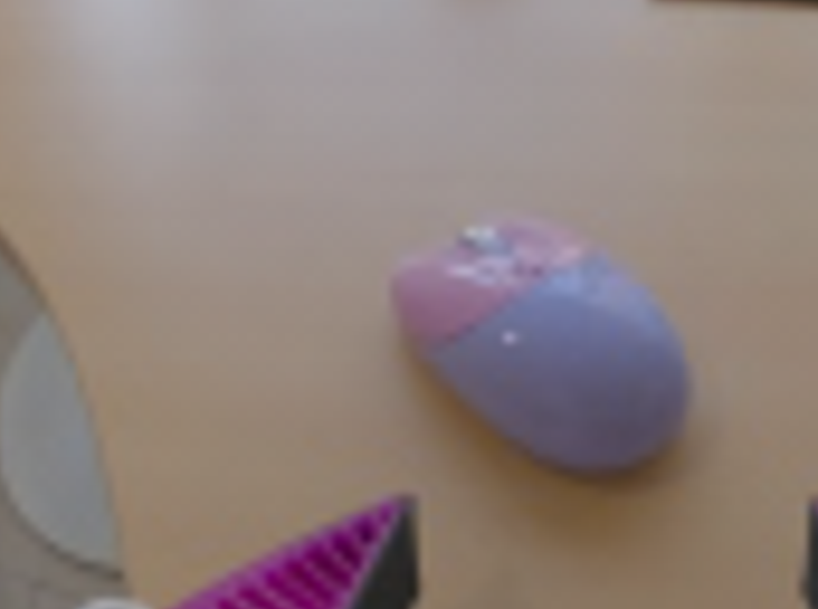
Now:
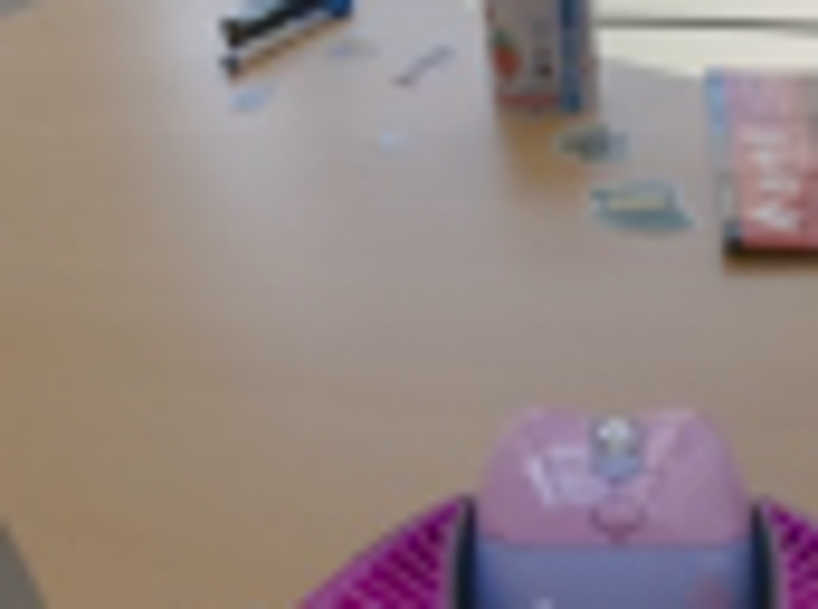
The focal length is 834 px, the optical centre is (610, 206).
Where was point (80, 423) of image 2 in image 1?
[59, 124]
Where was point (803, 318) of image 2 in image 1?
[723, 33]
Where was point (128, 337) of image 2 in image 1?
[102, 57]
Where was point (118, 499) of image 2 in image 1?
[103, 174]
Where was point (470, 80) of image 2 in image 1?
out of view
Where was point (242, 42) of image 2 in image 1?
out of view
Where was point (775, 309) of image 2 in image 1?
[698, 26]
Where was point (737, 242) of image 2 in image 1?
out of view
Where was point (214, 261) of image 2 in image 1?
out of view
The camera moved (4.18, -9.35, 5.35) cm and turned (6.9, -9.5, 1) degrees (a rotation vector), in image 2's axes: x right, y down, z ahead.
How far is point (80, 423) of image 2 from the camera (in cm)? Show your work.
In image 1: (59, 124)
Lens distortion: too large to triangulate
Depth by eye ≈ 32.3 cm
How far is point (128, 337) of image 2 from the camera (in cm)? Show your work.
In image 1: (102, 57)
Lens distortion: too large to triangulate
Depth by eye ≈ 37.3 cm
